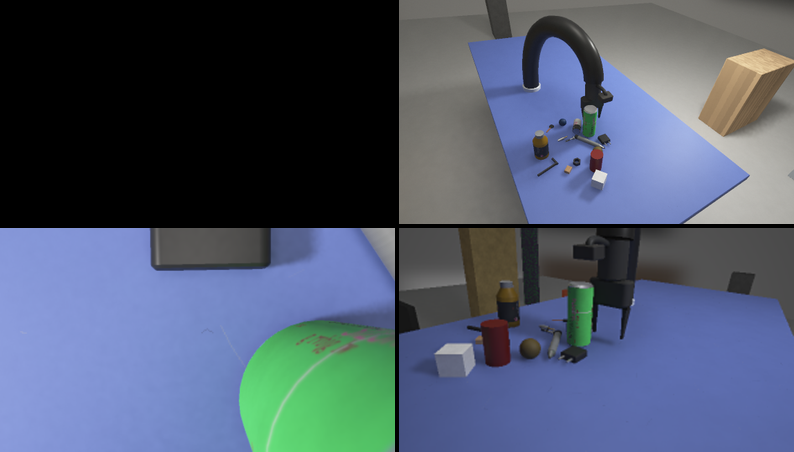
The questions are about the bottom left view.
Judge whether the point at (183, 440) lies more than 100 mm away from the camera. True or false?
True
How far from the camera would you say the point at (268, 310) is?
18 cm
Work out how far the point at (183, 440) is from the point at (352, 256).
9 cm
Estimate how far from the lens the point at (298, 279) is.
18 cm
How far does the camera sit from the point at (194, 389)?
18 cm
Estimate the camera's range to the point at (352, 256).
18 cm
